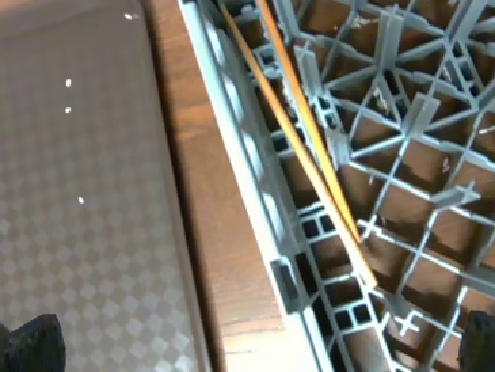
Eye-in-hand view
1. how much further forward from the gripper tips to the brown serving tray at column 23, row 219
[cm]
roughly 26.1cm
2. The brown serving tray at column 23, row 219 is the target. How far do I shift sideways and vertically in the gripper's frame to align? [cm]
left: 21.1cm and down: 11.0cm
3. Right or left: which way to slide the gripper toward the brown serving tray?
left
